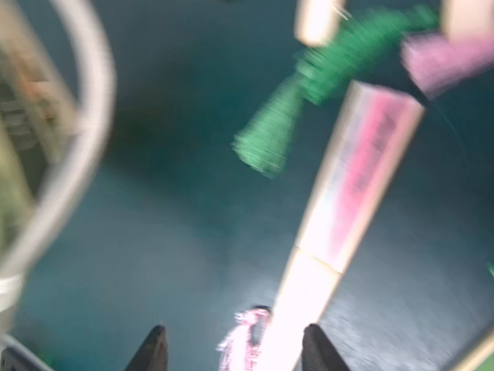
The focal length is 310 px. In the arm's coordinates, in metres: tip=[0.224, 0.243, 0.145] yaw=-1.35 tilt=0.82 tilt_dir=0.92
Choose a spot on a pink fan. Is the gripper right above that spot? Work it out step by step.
Pink fan: at (352, 177)
Spot straight below the gripper: (341, 278)
Error right in the image ≈ 0.011 m
Error up in the image ≈ 0.062 m
Image right, in the arm's axes = (cos(yaw), sin(yaw)) = (cos(-1.35), sin(-1.35)) = (0.219, -0.976)
Image up, in the arm's axes = (-sin(yaw), cos(yaw)) = (0.976, 0.219)
Move = error right × image right + error up × image up = 0.011 × (0.219, -0.976) + 0.062 × (0.976, 0.219) = (0.063, 0.003) m
New position = tip + move = (0.224, 0.243) + (0.063, 0.003) = (0.287, 0.246) m
Length of the move = √(0.063² + 0.003²) = 0.063 m
Lined up (within 0.02 m)? 0.063 ≥ 0.02, so no
